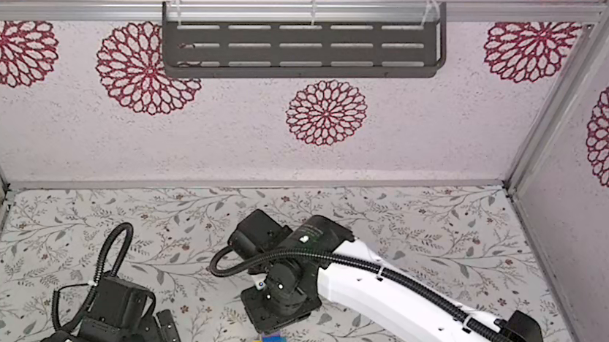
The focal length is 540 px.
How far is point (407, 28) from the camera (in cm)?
99.1
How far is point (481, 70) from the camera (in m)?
1.07
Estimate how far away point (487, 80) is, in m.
1.08
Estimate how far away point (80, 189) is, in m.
1.23
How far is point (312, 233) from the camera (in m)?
0.61
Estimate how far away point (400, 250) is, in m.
1.13
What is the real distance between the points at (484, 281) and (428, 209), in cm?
20.8
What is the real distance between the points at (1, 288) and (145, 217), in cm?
32.0
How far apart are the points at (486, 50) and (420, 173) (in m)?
0.32
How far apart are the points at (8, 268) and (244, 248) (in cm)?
61.5
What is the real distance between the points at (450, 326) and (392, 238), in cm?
65.4
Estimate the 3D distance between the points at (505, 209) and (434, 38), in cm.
45.9
